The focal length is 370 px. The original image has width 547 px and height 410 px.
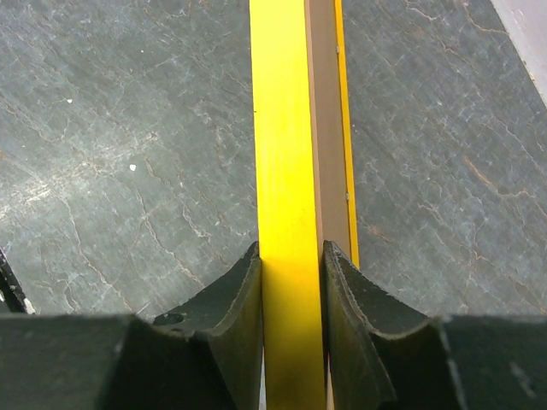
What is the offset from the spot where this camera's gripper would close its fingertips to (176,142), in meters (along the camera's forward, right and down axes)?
(0.280, -0.119, -0.089)

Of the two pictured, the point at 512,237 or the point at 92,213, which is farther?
the point at 512,237

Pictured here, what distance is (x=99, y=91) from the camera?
42.3 cm

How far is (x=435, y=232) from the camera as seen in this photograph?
1.530 feet

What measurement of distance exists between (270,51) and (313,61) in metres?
0.015

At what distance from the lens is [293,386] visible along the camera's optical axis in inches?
4.77

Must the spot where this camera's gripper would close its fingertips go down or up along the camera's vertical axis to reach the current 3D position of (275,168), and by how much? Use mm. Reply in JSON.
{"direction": "up", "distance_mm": 30}

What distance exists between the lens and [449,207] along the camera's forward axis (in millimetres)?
473

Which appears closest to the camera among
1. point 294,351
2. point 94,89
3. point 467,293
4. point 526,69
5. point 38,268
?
point 294,351

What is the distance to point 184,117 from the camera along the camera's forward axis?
0.434 metres

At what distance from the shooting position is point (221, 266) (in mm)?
422

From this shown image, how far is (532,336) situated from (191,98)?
0.444 metres

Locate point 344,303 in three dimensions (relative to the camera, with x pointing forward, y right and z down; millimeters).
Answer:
(84, 17, 23)

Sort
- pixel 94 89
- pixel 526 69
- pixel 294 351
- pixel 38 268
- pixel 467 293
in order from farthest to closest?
pixel 526 69 → pixel 467 293 → pixel 94 89 → pixel 38 268 → pixel 294 351

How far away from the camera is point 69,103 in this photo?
0.417 metres

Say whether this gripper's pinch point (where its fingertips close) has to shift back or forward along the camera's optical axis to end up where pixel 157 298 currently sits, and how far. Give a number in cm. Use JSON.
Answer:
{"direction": "forward", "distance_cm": 25.9}

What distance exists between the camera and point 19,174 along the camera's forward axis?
40.2 centimetres

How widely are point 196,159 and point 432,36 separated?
0.365m

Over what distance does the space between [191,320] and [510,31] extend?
63.8cm

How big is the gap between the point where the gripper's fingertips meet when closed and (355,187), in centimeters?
32.3

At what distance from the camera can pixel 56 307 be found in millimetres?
393

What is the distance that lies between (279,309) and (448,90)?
0.479 metres

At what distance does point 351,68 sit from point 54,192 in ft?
1.237

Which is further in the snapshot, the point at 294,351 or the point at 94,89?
the point at 94,89

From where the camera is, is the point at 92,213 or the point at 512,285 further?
the point at 512,285

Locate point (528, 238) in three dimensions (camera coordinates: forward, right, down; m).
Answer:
(0.487, 0.356, 0.047)

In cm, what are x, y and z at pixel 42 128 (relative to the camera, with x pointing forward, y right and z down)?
(41.0, -24.6, -8.2)
